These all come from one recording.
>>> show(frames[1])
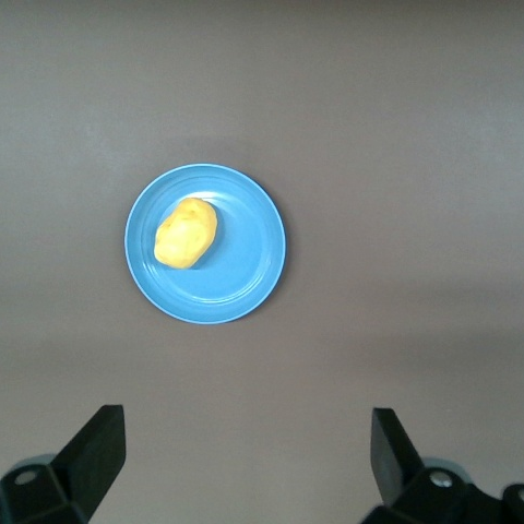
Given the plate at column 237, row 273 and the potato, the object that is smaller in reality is the potato.
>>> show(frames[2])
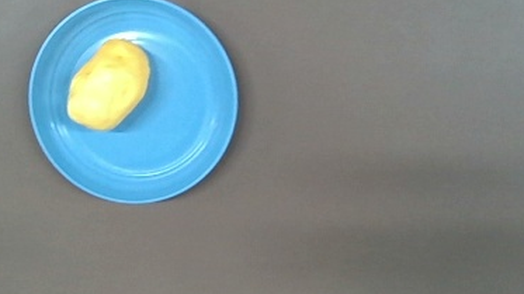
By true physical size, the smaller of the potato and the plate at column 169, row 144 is the potato.
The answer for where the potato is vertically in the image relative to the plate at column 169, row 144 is up.
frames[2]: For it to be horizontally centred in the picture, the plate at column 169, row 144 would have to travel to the right.
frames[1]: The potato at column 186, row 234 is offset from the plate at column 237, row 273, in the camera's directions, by 5.4 cm left, 4.6 cm up and 5.2 cm back.
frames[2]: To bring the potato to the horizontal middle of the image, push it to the right.
